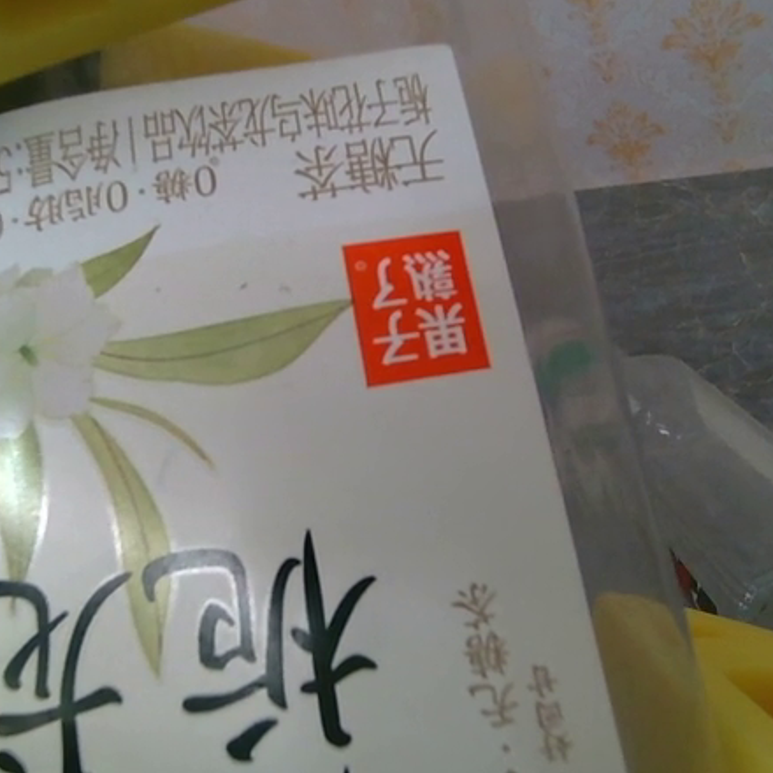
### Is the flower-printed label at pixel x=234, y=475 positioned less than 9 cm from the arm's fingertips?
Yes

